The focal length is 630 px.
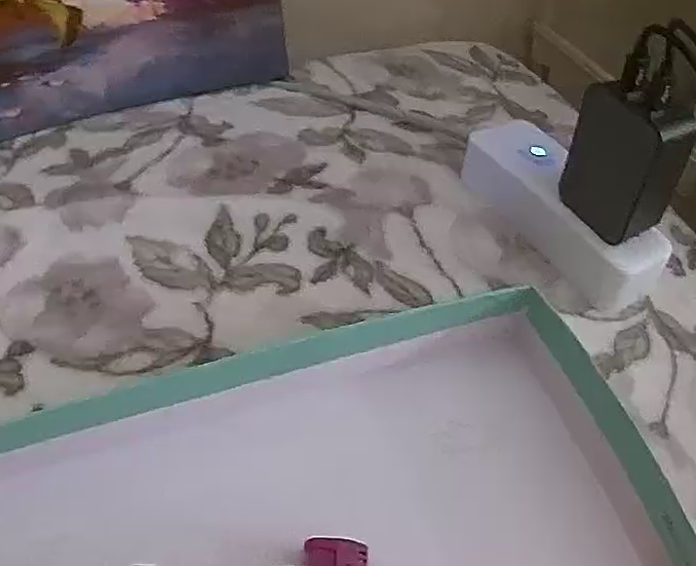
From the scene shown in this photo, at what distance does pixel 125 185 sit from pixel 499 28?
38.3cm

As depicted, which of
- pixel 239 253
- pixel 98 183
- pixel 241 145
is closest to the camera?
pixel 239 253

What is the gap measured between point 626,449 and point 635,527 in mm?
29

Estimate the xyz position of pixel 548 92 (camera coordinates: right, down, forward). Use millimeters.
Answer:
(154, -146, 446)

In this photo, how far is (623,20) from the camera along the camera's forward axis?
1.658 ft

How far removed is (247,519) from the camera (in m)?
0.196

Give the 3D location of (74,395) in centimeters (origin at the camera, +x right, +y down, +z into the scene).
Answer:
(-10.8, 4.3, 22.9)

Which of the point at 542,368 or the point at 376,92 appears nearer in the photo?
the point at 542,368

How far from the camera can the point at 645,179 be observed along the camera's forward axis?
0.246m

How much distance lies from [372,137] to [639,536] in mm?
260

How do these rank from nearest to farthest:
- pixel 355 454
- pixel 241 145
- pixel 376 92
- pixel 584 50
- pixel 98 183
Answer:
pixel 355 454
pixel 98 183
pixel 241 145
pixel 376 92
pixel 584 50

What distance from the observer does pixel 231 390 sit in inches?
8.54

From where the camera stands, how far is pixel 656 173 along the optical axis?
24.6cm

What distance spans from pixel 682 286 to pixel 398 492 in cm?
20.6

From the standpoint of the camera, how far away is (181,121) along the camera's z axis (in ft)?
1.243

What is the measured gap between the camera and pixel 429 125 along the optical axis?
38.7 cm

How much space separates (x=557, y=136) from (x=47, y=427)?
35.1 cm

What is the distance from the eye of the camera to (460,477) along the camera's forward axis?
0.703ft

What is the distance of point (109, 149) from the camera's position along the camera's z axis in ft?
1.167

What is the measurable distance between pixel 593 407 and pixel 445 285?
91mm

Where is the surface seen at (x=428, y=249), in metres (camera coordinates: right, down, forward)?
(0.039, -0.017, 0.302)

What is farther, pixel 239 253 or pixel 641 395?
pixel 239 253

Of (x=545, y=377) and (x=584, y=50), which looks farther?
(x=584, y=50)
